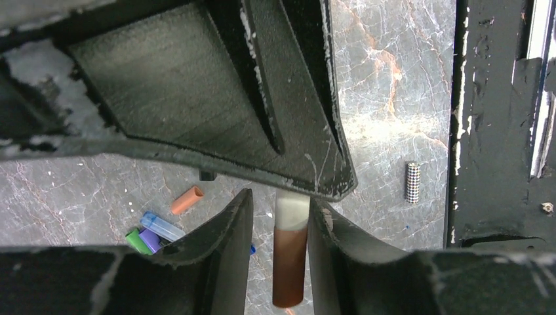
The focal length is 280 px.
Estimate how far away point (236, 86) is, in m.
0.07
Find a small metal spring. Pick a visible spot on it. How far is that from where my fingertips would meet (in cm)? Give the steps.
Where the fingertips would meet: at (278, 193), depth ≈ 14.9 cm
Small metal spring: at (414, 167), depth ≈ 24.1 cm
Ahead = object depth - fingertip depth = 24.1 - 14.9 = 9.2 cm
Right of the fingertips ≈ 11.4 cm
Down from the fingertips ≈ -1.1 cm
Total distance = sqrt(ahead^2 + right^2 + down^2) = sqrt(9.2^2 + 11.4^2 + (-1.1)^2) = 14.7 cm
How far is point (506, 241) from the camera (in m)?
0.26
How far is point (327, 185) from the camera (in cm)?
10.0
